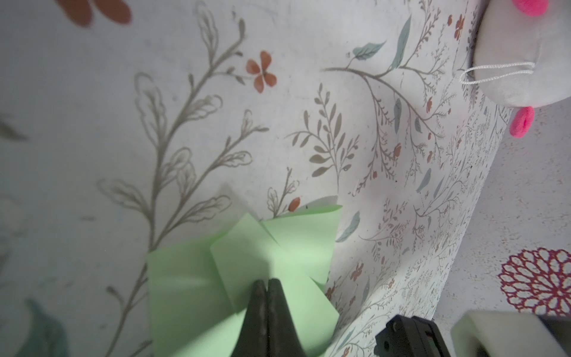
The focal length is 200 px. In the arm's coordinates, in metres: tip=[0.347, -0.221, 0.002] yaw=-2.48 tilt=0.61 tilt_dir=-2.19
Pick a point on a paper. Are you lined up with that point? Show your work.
Paper: pixel (250, 258)
Spot straight below the gripper: (261, 285)
Error right in the picture ≈ -0.007 m
Error up in the picture ≈ 0.018 m
Picture right, in the arm's axes = (cos(yaw), sin(yaw)) = (cos(-2.48), sin(-2.48)) = (-0.789, -0.614)
Picture up, in the arm's axes = (-sin(yaw), cos(yaw)) = (0.614, -0.789)
Move = error right · picture right + error up · picture up = -0.007 · (-0.789, -0.614) + 0.018 · (0.614, -0.789) = (0.017, -0.010) m
New position = tip + move = (0.347, -0.221) + (0.017, -0.010) = (0.364, -0.231) m
Length of the move = √(0.017² + (-0.010)²) = 0.01972 m
Lined up (within 0.02 m)? 0.01972 < 0.02, so yes
